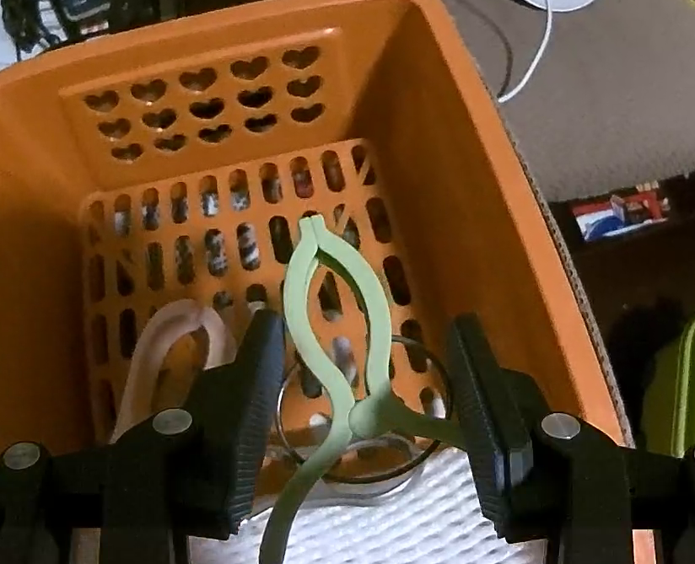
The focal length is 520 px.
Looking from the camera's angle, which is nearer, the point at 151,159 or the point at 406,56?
the point at 406,56

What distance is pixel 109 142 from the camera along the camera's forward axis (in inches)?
9.77

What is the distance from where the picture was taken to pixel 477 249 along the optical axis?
200 millimetres

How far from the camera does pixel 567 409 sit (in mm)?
159

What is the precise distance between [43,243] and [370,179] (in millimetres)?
175

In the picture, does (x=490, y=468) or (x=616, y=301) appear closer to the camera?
(x=490, y=468)

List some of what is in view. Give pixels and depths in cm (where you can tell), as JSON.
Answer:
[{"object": "pink clip", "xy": [145, 359], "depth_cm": 21.8}, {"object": "green clip", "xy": [332, 348]}]

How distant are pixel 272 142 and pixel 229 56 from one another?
0.208 feet

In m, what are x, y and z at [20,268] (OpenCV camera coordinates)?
(-0.152, 0.000, 0.209)

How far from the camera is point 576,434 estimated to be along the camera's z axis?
0.254 ft

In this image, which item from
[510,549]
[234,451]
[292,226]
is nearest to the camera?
[234,451]

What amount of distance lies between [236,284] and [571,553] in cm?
20.9

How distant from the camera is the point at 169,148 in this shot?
10.44 inches

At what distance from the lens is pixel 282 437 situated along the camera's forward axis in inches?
8.10

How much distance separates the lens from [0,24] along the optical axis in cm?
40.2

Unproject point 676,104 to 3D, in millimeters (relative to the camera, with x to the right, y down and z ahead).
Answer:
(344, -171, 438)

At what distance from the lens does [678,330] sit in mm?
745

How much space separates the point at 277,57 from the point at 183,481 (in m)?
0.205
